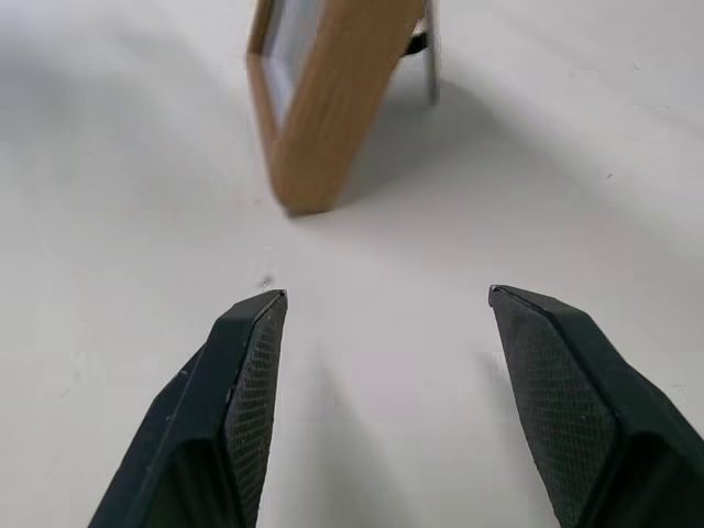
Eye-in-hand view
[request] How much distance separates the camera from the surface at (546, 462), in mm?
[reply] 76 mm
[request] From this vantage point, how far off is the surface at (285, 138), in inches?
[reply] 6.0 in
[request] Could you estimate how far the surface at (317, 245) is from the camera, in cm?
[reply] 16.5 cm
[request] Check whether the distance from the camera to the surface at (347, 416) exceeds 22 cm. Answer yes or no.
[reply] no
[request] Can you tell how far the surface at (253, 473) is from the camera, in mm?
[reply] 70 mm
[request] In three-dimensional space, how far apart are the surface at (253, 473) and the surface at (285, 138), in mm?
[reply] 114 mm
